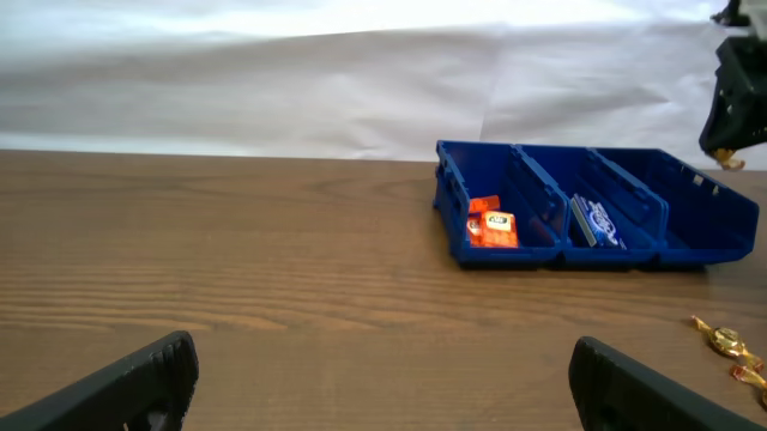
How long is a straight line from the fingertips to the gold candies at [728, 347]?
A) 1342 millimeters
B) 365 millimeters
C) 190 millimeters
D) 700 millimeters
B)
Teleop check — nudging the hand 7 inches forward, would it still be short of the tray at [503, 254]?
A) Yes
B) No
A)
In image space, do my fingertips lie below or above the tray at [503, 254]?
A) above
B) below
B)
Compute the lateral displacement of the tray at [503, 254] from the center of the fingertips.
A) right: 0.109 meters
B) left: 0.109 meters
A)
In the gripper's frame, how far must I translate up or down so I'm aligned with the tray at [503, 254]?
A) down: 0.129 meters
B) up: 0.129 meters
A)
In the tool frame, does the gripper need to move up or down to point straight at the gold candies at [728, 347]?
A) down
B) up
A)
